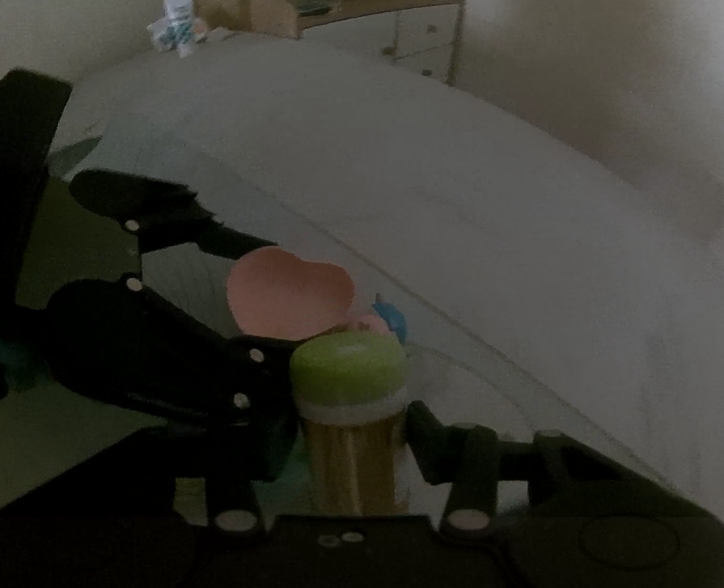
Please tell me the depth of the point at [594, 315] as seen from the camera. 24.5 cm
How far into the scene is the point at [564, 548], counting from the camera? 4.4 cm
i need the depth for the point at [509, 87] 96.1 cm
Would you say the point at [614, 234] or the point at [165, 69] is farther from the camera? the point at [165, 69]
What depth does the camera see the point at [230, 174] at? 32.2 cm
